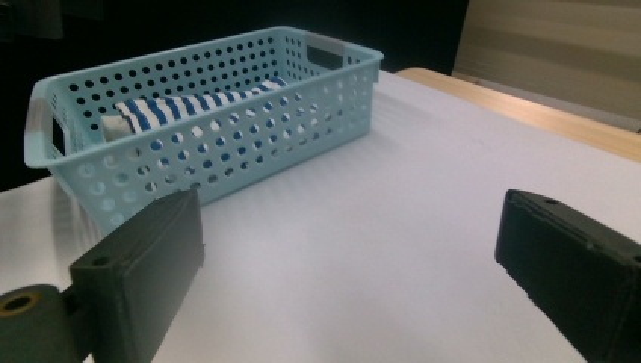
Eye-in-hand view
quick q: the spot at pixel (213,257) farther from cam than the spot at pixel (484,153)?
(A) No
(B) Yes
(A) No
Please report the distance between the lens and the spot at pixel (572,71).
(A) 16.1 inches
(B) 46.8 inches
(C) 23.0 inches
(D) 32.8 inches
(B) 46.8 inches
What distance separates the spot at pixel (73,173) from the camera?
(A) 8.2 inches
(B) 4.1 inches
(A) 8.2 inches
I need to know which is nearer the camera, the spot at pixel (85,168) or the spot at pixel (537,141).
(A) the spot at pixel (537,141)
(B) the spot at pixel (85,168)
(B) the spot at pixel (85,168)
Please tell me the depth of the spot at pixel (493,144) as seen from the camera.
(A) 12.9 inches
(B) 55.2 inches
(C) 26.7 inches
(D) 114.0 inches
(A) 12.9 inches
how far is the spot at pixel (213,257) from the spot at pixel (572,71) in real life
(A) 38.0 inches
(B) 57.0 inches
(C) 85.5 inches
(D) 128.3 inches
(B) 57.0 inches
